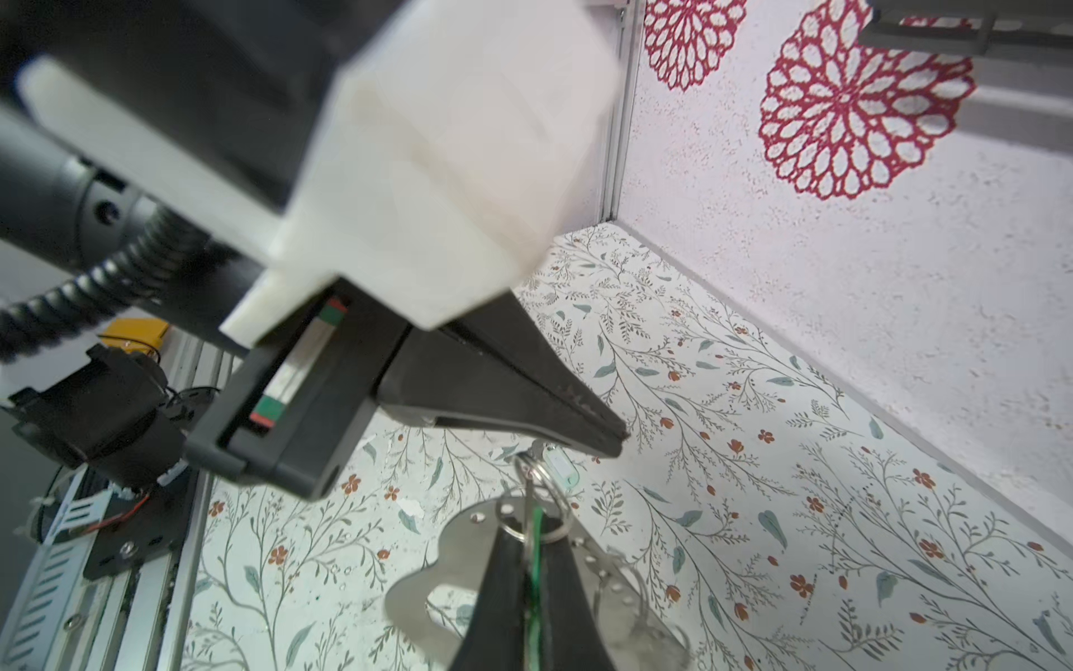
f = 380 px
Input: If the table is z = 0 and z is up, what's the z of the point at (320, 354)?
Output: approximately 307 millimetres
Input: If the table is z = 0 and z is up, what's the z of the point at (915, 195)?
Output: approximately 204 millimetres
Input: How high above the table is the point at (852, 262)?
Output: approximately 117 millimetres
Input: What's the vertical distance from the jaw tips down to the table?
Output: approximately 268 millimetres
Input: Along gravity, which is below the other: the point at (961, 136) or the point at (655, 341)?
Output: the point at (655, 341)
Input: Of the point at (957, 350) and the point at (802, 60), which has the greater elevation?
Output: the point at (802, 60)
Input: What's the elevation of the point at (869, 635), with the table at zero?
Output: approximately 0 millimetres
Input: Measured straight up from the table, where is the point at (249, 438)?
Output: approximately 300 millimetres
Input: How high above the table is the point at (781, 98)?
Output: approximately 259 millimetres
